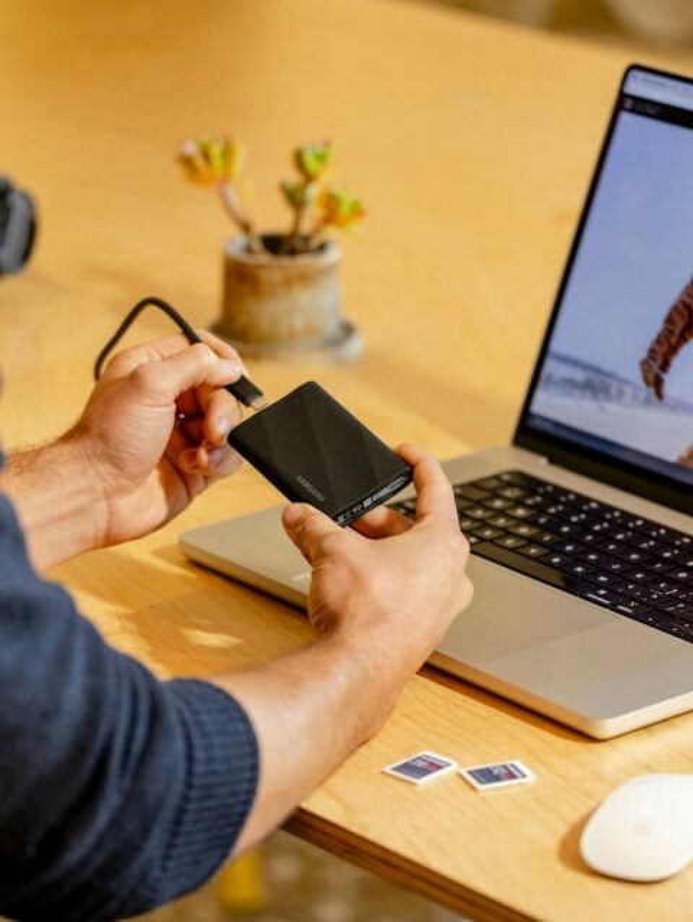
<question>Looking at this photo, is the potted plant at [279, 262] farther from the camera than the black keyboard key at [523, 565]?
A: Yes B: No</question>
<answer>A</answer>
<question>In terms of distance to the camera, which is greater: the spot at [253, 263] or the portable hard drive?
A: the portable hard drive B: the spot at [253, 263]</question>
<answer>B</answer>
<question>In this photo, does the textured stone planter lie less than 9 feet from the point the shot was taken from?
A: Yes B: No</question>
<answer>A</answer>
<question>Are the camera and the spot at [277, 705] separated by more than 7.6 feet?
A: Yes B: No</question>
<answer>B</answer>
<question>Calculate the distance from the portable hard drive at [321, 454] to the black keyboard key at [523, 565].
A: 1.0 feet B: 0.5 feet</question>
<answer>B</answer>
